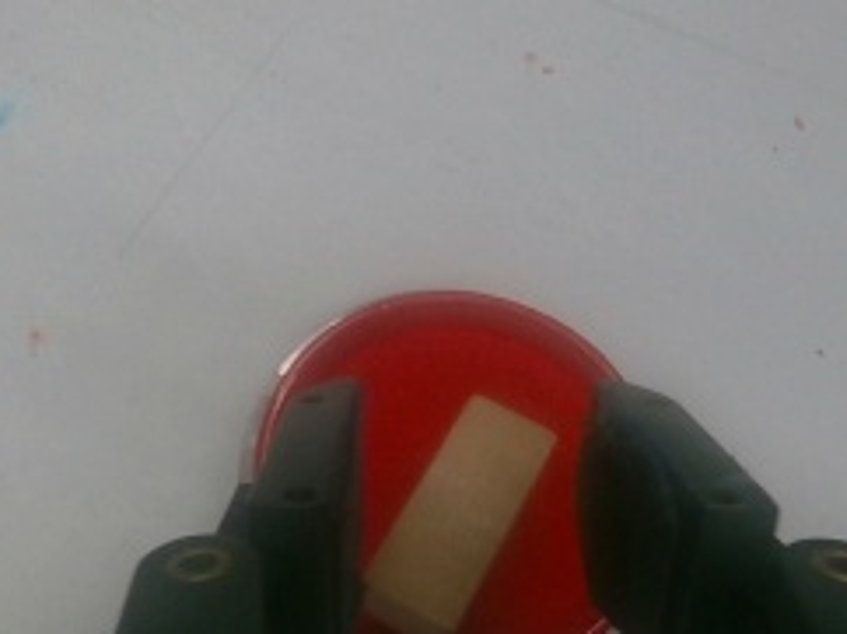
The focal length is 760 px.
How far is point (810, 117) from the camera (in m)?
0.207
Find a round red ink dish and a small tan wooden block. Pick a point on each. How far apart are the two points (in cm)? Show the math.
Round red ink dish: at (435, 348), depth ≈ 15.0 cm
Small tan wooden block: at (425, 551), depth ≈ 12.1 cm
Gap in the image plane ≈ 3.5 cm
Depth gap = 15.0 - 12.1 = 2.9 cm
Straight-line distance = √(gap in the image plane² + depth gap²) = √(3.5² + 2.9²) = 4.5 cm
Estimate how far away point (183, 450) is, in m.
0.150
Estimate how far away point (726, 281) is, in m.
0.182
